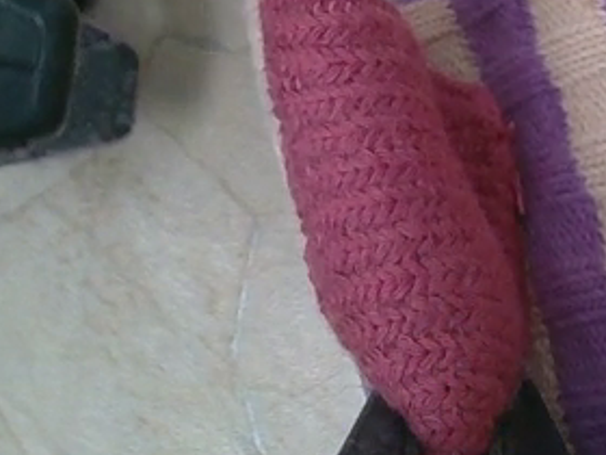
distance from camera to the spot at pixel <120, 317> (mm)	169
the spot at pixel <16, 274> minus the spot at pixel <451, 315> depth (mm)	118
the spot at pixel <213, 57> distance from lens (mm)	154
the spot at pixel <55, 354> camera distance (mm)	184
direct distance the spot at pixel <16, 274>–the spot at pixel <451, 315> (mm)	140
